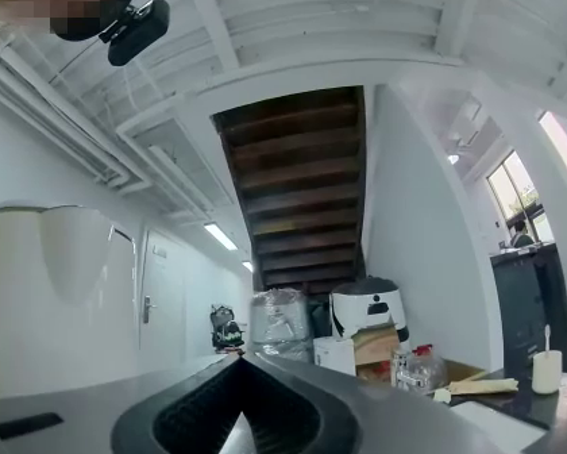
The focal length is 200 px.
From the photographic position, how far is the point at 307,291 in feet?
8.78

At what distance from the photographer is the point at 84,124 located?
1098mm

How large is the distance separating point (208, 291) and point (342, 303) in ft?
9.87

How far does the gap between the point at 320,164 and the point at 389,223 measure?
2.751 ft

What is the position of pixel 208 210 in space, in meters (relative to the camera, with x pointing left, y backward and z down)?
(1.071, -2.825, -0.265)

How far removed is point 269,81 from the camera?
1.34 metres

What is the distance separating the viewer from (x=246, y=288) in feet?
18.16

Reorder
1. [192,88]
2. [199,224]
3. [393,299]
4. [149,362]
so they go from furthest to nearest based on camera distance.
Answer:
[199,224] > [149,362] > [393,299] > [192,88]

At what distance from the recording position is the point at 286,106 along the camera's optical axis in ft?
5.58

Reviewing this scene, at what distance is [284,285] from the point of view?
2.78 metres

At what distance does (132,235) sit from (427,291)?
2916mm

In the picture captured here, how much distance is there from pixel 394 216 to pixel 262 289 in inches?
71.96

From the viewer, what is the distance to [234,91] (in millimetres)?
1352

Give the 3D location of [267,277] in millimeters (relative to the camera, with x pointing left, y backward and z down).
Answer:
(203, -2747, 695)

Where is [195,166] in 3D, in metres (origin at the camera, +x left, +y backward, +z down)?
(1.021, -2.261, -0.743)

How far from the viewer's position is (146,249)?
220.9 centimetres

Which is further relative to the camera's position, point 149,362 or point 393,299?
point 149,362

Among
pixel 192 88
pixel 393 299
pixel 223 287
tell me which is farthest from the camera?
pixel 223 287

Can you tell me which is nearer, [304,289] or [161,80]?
[161,80]

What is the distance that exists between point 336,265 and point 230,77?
7.798ft

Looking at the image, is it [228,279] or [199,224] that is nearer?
[199,224]

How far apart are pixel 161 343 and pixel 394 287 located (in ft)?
8.93

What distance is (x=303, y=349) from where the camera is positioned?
4.816 ft
